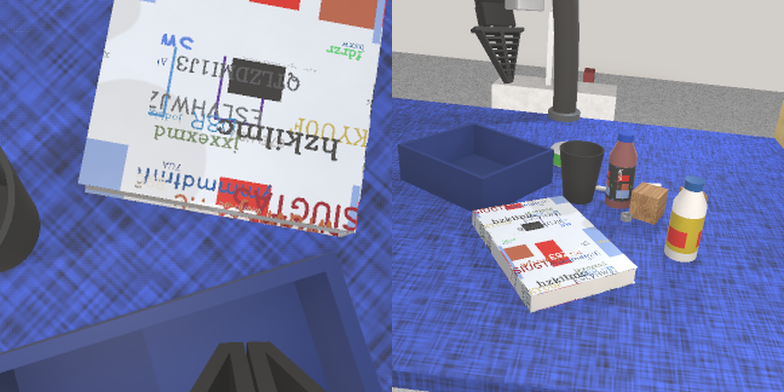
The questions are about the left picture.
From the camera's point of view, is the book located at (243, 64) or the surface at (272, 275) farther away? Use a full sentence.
Measured from the camera, the farther of the surface at (272, 275) and the book located at (243, 64) is the book located at (243, 64).

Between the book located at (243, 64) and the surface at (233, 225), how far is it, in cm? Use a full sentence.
The Euclidean distance from the surface at (233, 225) to the book located at (243, 64) measures 9.7 cm.

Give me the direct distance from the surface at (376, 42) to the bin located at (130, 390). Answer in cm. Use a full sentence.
The straight-line distance between the surface at (376, 42) and the bin located at (130, 390) is 25.5 cm.

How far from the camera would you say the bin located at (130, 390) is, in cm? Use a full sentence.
The z-distance from the camera to the bin located at (130, 390) is 30.5 cm.

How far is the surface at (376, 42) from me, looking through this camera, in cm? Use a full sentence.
The distance between the lens and the surface at (376, 42) is 32.8 cm.

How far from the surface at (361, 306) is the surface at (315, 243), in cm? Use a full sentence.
From the surface at (315, 243) to the surface at (361, 306) it is 4.8 cm.

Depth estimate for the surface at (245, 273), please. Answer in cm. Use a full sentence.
From where the picture was taken, the surface at (245, 273) is about 32.4 cm away.

